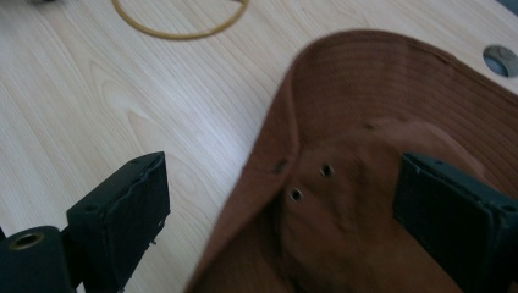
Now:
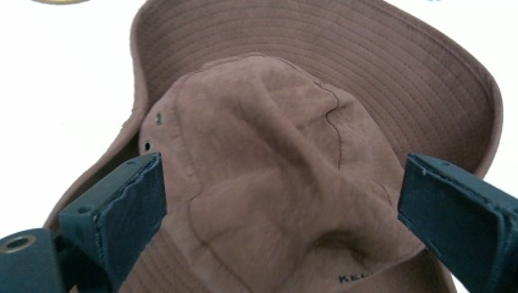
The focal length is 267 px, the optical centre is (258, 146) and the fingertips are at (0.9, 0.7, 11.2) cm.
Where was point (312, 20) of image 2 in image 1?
[417, 85]
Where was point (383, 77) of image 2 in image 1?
[479, 144]
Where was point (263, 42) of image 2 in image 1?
[371, 99]
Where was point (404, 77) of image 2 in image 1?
[503, 147]
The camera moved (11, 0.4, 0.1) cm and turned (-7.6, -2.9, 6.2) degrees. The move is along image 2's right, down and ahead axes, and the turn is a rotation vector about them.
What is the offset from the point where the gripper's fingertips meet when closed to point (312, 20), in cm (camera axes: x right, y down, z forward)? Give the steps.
Same point in image 1: (417, 85)
Lens distortion: small
Corrected for the turn = (417, 85) rotated by (7.6, 2.9, -6.2) degrees = (434, 24)
Disparity in x = 434 - 312 = 122 px
Pixels from centre = 434 - 258 = 176 px
Depth = (focal length · move right - pixels from centre · move ahead) / disparity = (267 · 11 - 176 · 0.1) / 122 = (2937 - 17.6) / 122 = 2919.4 / 122 = 23.9 cm
Right of the camera = (x - centre x) · depth / focal length = (312 - 258) · 23.9 / 267 = 4.8 cm
Down from the camera = (y - centre y) · depth / focal length = (20 - 146) · 23.9 / 267 = -11.3 cm
From the fingertips = (right, down, depth) - fingertips = (4.8, -11.3, 23.9) - (0.9, 0.7, 11.2) = (3.9, -12.0, 12.7) cm
Is that point where the fingertips would close? no
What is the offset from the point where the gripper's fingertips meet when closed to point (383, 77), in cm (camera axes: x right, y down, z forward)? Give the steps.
Same point in image 1: (479, 144)
Lens distortion: small
Corrected for the turn = (479, 144) rotated by (7.6, 2.9, -6.2) degrees = (503, 81)
Disparity in x = 503 - 383 = 120 px
Pixels from centre = 503 - 258 = 245 px
Depth = (focal length · move right - pixels from centre · move ahead) / disparity = (267 · 11 - 245 · 0.1) / 120 = (2937 - 24.5) / 120 = 2912.5 / 120 = 24.3 cm
Right of the camera = (x - centre x) · depth / focal length = (383 - 258) · 24.3 / 267 = 11.4 cm
Down from the camera = (y - centre y) · depth / focal length = (77 - 146) · 24.3 / 267 = -6.3 cm
From the fingertips = (right, down, depth) - fingertips = (11.4, -6.3, 24.3) - (0.9, 0.7, 11.2) = (10.5, -7.0, 13.1) cm
Is that point where the fingertips would close? no
